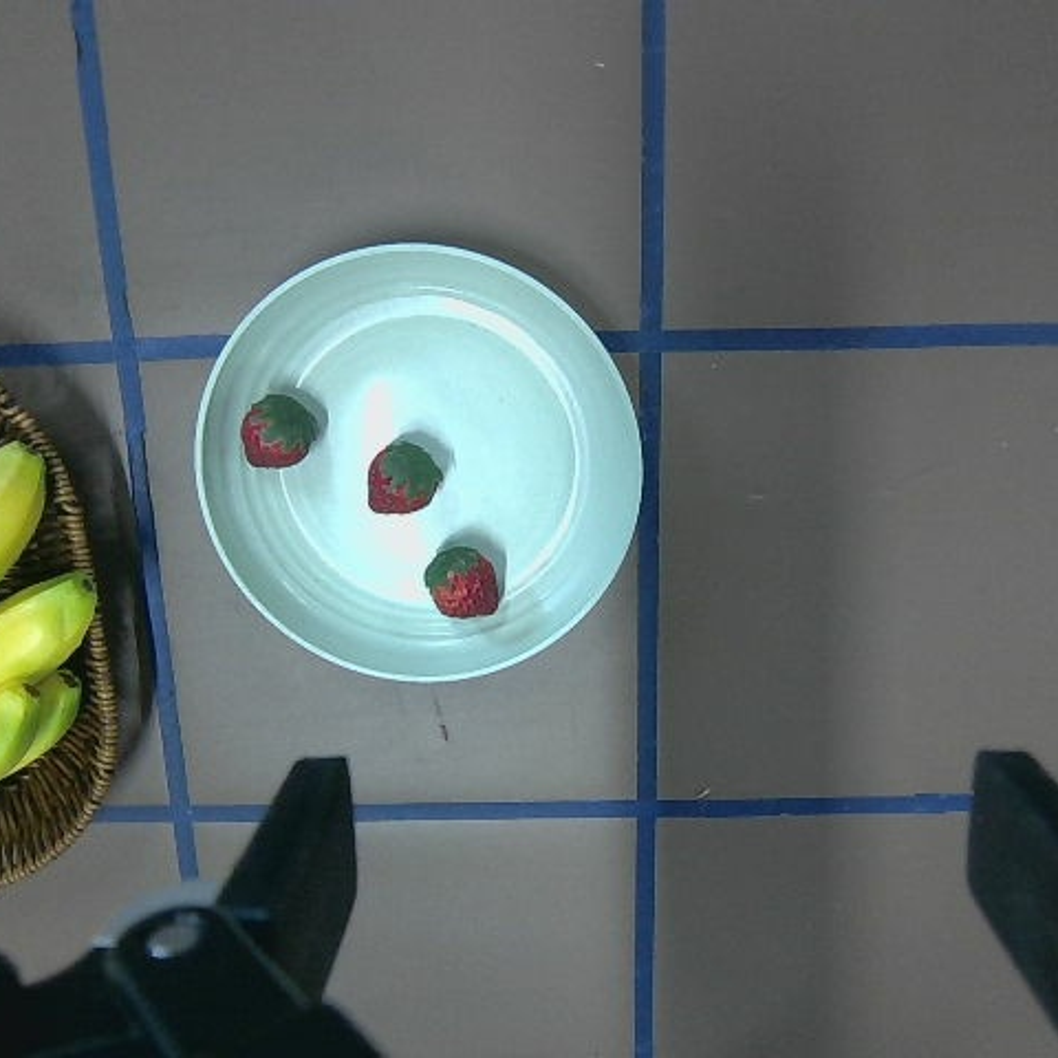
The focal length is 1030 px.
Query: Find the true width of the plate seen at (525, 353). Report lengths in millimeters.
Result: 194
